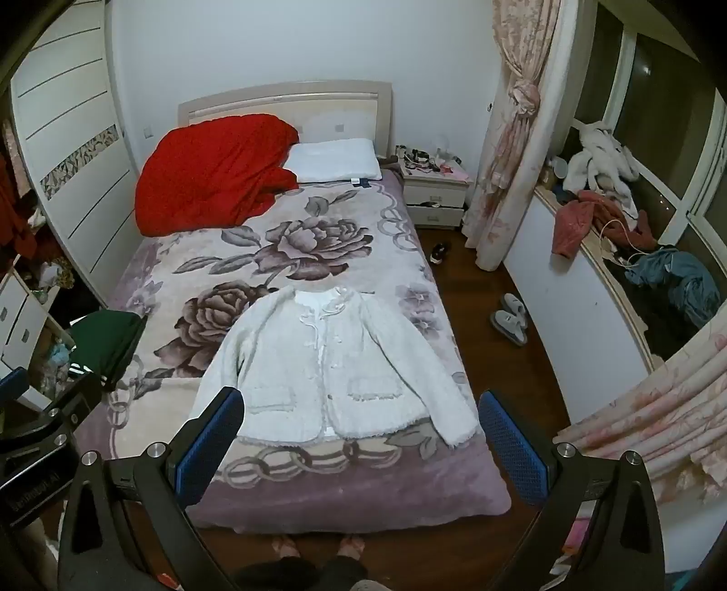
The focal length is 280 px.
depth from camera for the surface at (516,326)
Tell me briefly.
136.6 centimetres.
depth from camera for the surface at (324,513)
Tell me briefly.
54.5 centimetres.
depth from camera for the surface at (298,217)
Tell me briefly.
123.6 centimetres.
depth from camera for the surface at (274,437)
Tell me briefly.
62.9 centimetres.
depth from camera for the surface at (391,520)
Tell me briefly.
56.1 centimetres.
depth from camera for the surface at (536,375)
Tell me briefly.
125.0 centimetres.
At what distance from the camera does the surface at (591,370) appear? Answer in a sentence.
That's 92.0 centimetres.
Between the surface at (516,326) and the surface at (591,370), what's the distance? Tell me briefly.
roughly 52.0 centimetres
